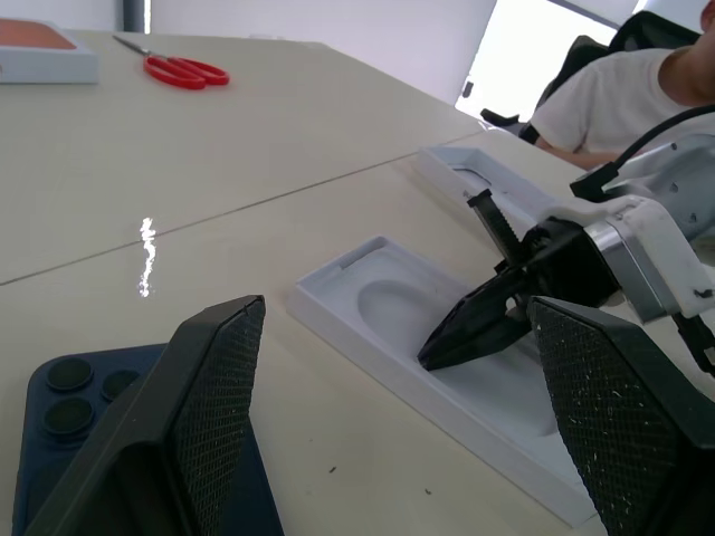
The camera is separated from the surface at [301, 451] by 18 centimetres.
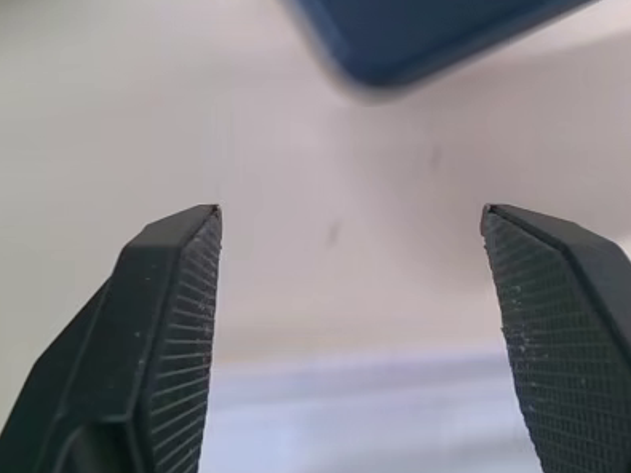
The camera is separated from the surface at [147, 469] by 6 centimetres.
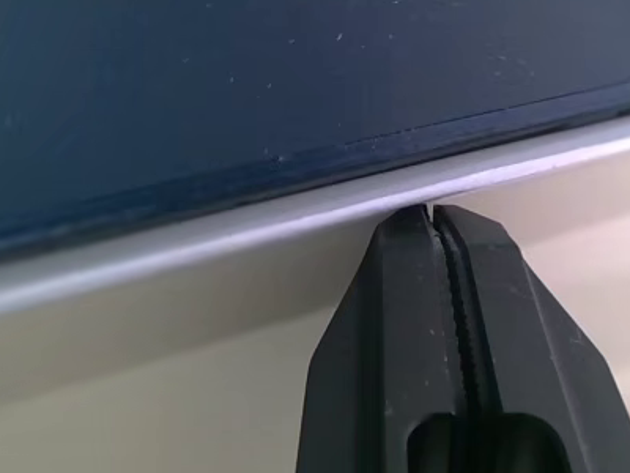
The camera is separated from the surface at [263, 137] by 8 centimetres.
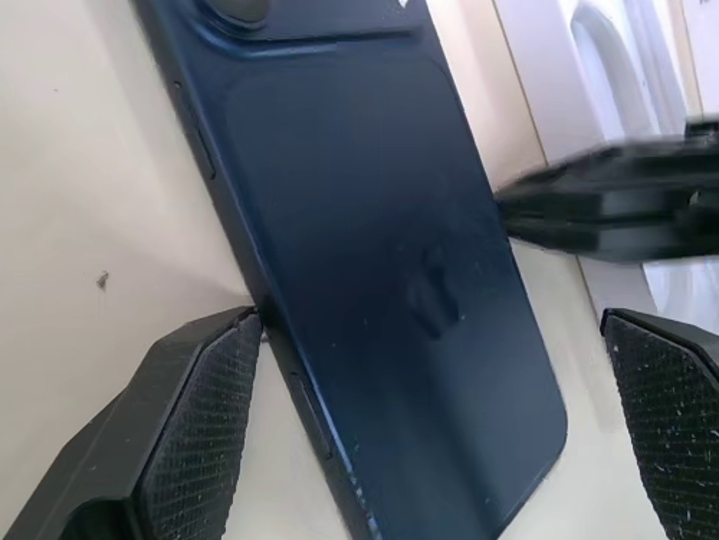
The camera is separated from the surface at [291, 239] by 10 centimetres.
